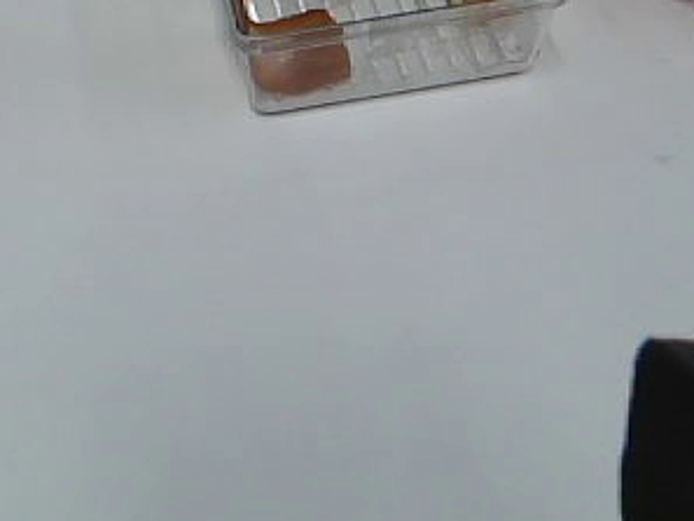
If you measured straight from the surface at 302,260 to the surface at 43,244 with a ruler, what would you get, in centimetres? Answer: 9.8cm
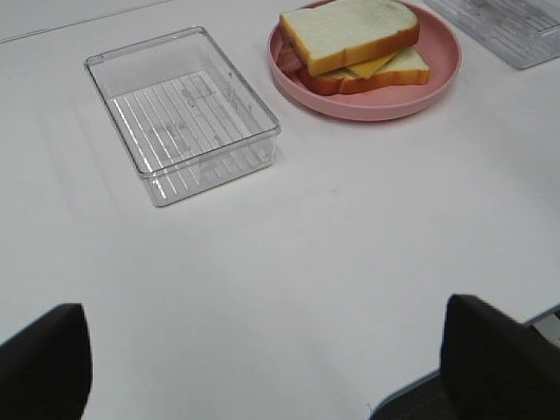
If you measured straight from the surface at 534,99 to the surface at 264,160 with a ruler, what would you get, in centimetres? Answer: 30.2cm
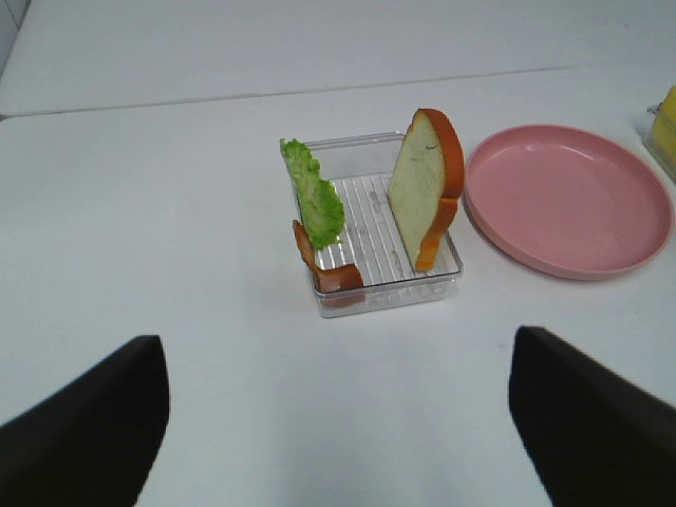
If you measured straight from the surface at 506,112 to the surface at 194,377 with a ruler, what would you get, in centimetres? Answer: 49.8cm
